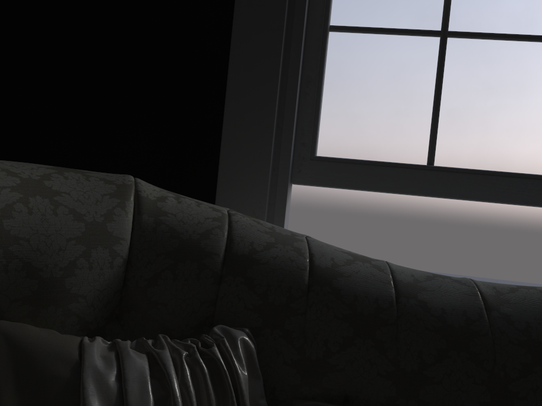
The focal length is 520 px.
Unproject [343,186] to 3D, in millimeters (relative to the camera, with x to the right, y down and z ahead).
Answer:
(250, -57, 1793)

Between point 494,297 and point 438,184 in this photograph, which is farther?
point 438,184

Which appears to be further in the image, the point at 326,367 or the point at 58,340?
the point at 326,367

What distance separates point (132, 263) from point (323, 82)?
992 millimetres

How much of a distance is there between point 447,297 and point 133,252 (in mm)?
729

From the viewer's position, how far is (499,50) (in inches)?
68.7

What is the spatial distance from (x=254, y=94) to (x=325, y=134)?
11.1 inches

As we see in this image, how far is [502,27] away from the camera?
175 centimetres

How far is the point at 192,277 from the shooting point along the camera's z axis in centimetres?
117

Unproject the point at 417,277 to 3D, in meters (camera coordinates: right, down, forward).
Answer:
(0.36, 0.18, 1.27)

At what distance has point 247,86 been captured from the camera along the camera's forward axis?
5.82 ft

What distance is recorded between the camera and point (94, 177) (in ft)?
4.01

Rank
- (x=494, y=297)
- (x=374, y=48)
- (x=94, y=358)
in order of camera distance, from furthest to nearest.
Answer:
(x=374, y=48), (x=494, y=297), (x=94, y=358)

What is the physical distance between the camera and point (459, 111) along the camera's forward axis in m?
1.76

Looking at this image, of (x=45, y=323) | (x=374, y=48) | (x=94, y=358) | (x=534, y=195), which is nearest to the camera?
(x=94, y=358)

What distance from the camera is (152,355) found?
99 cm

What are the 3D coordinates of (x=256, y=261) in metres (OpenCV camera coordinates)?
(-0.03, 0.14, 1.21)

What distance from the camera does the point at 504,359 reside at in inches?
43.7

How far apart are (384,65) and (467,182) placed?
490mm

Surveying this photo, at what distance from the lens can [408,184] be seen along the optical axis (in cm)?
176

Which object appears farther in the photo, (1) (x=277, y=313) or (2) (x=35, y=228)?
(1) (x=277, y=313)

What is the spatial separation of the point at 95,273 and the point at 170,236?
188 millimetres

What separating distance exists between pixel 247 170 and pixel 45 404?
3.50 feet
